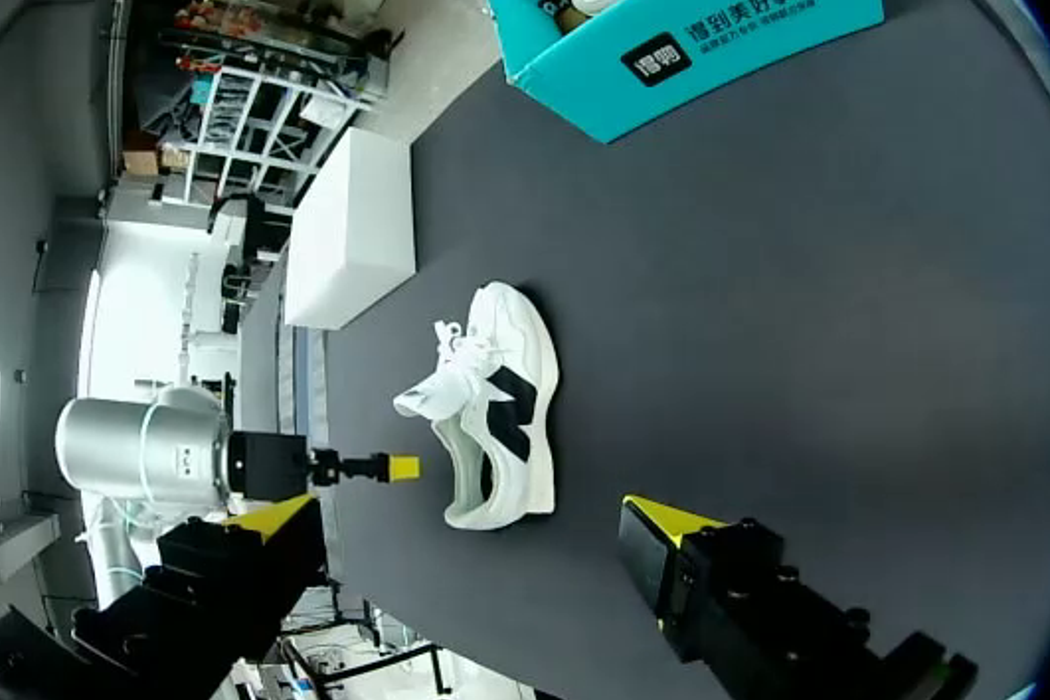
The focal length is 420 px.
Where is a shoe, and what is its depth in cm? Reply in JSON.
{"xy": [493, 384], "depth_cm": 44.9}
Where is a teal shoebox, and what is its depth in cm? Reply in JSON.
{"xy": [576, 72], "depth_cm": 31.6}
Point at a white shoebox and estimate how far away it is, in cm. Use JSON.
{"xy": [352, 250], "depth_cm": 64.8}
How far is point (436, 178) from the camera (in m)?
0.703
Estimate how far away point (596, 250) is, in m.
0.440
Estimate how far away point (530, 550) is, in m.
0.481
